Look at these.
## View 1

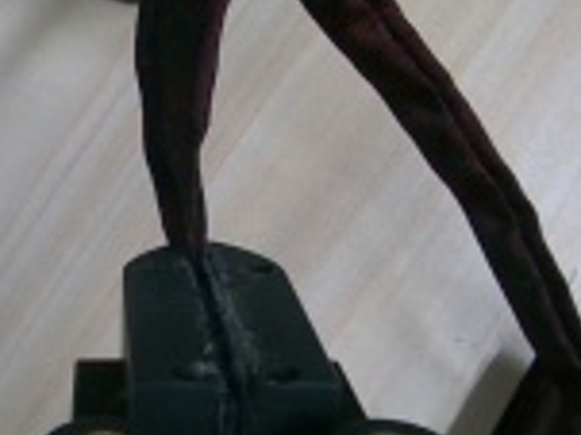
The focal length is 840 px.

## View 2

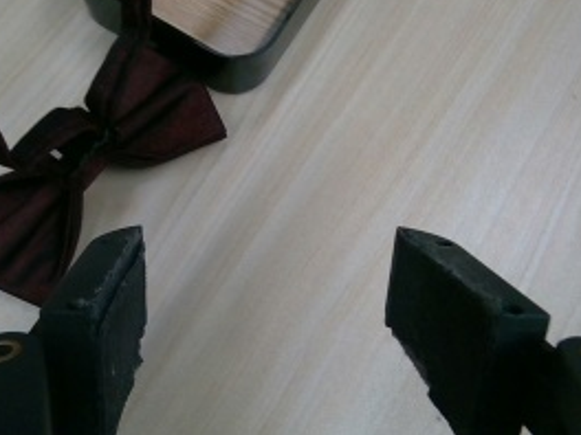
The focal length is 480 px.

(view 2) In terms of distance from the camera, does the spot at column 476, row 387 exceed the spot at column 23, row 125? no
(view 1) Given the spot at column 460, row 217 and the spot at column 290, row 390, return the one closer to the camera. spot at column 290, row 390
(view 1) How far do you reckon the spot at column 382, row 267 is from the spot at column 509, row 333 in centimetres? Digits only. 3.8
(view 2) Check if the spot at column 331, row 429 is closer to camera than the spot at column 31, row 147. no
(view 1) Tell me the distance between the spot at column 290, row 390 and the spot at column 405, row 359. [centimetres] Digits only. 14.7
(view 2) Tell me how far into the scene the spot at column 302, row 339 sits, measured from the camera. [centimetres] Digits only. 19.5
